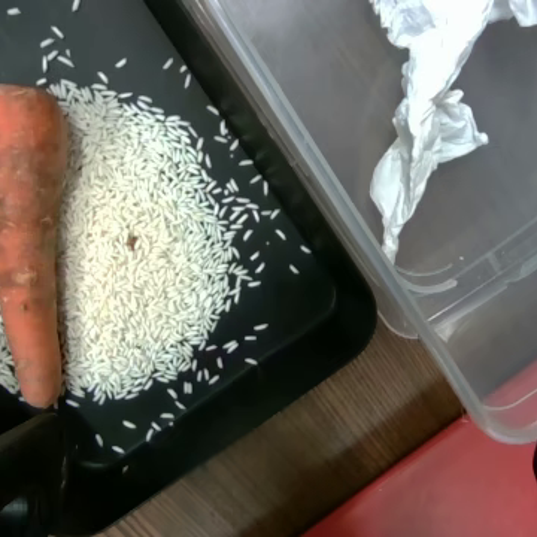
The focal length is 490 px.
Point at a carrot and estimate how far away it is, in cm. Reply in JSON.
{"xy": [14, 124], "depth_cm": 18.4}
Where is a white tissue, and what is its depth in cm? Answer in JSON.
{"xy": [434, 27], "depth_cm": 20.3}
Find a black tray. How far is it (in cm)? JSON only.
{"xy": [315, 305], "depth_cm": 25.6}
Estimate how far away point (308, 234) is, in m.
0.247
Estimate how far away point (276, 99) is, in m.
0.145
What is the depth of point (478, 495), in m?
0.296
